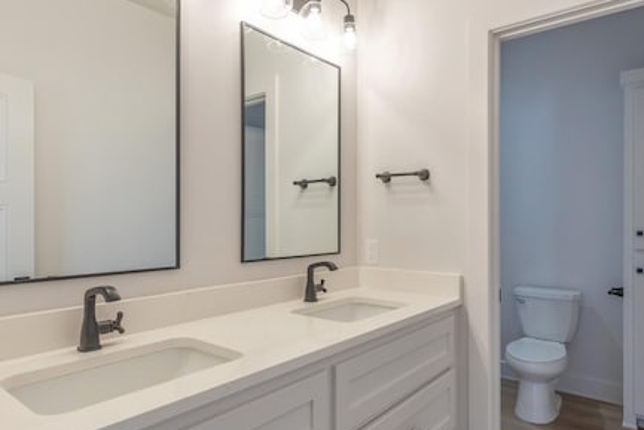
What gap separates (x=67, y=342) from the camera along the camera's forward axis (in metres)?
1.14

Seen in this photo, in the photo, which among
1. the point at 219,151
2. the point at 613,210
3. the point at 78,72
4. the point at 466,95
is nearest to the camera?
the point at 78,72

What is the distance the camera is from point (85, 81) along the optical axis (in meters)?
1.23

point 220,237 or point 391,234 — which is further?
point 391,234

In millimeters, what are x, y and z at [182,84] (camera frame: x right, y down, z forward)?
(-454, -426, 1426)

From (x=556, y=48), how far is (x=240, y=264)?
8.80ft

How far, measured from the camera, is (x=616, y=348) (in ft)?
8.87

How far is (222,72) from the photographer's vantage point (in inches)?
60.8

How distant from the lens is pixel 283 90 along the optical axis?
5.89 feet

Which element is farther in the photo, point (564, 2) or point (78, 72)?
point (564, 2)

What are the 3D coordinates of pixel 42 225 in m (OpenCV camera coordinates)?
(-0.72, 0.03, 1.14)

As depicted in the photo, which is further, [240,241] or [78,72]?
[240,241]

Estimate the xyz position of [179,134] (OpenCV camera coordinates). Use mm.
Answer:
(-458, -258, 1409)

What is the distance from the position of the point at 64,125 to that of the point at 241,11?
0.77 metres

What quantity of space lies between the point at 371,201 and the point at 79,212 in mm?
1287

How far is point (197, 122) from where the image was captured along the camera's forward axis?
147cm

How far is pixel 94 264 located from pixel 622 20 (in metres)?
3.20

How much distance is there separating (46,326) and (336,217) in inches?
49.1

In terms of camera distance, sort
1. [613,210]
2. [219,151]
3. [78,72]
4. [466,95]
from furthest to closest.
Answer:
[613,210] > [466,95] > [219,151] > [78,72]

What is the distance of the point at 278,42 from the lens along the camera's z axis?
176 cm

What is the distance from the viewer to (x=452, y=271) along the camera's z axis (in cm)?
184

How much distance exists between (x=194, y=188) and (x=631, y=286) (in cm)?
246

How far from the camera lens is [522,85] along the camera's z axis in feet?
10.1
